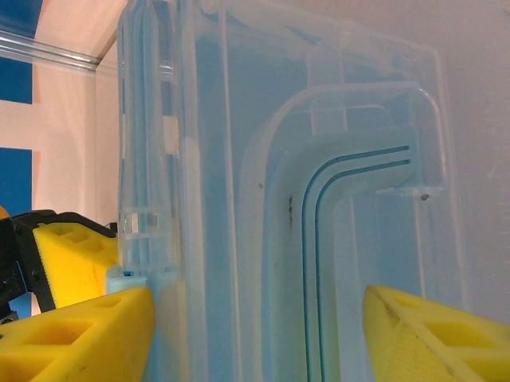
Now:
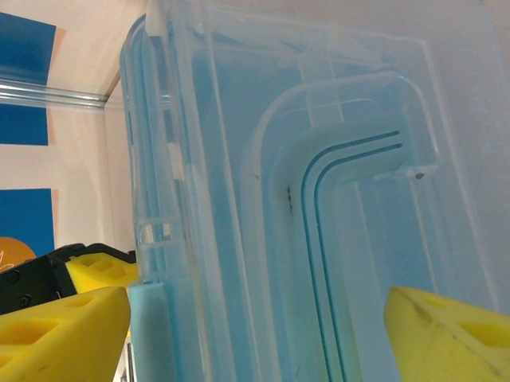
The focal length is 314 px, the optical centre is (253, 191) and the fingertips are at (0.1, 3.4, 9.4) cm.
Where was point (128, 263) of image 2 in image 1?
[107, 237]
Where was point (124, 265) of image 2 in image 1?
[102, 239]
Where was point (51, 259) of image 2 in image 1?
[14, 224]
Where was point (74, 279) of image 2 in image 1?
[41, 248]
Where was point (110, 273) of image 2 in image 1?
[85, 245]
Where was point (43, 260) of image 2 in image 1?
[5, 224]
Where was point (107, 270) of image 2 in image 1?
[81, 242]
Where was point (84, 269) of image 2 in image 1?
[54, 238]
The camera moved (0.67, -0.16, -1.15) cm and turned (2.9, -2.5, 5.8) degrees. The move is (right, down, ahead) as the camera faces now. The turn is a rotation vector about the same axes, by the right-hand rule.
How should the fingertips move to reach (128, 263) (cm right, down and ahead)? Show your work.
Match in image 1: (107, 237)
Lens distortion: small
With the camera's turn undone = (107, 237) rotated by (-2.9, 2.5, -5.8) degrees = (128, 266)
Parallax in y = 266 - 263 = 3 px, too small to triangulate
Depth ~ 17.8 cm
Right of the camera = (x - centre x) * depth / focal length = (128 - 253) * 17.8 / 314 = -7.1 cm
Down from the camera = (y - centre y) * depth / focal length = (263 - 191) * 17.8 / 314 = 4.1 cm
Offset = (right, down, depth) - fingertips = (-7.1, 4.1, 17.8) - (0.1, 3.4, 9.4) = (-7.2, 0.7, 8.4) cm
Would closing now pinch that exact spot? no
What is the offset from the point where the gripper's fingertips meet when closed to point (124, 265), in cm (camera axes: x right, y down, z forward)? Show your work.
Match in image 1: (102, 239)
Lens distortion: small
With the camera's turn undone = (102, 239) rotated by (-2.9, 2.5, -5.8) degrees = (123, 269)
Parallax in y = 269 - 265 = 4 px, too small to triangulate
Depth ~ 17.6 cm
Right of the camera = (x - centre x) * depth / focal length = (124 - 253) * 17.6 / 314 = -7.2 cm
Down from the camera = (y - centre y) * depth / focal length = (265 - 191) * 17.6 / 314 = 4.1 cm
Offset = (right, down, depth) - fingertips = (-7.2, 4.1, 17.6) - (0.1, 3.4, 9.4) = (-7.3, 0.7, 8.2) cm
Would closing now pinch that exact spot? no
